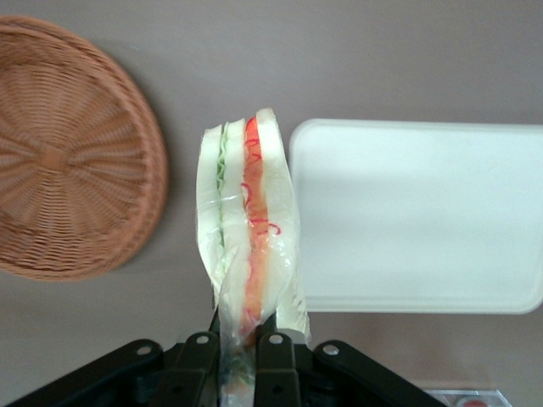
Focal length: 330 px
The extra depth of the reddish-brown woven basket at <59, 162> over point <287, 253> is 0.252 m.
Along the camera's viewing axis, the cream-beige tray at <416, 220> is 0.446 m out.
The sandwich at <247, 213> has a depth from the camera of 0.159 m.
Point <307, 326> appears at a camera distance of 0.163 m.
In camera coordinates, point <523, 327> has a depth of 0.497 m.
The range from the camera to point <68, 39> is 0.329 m.
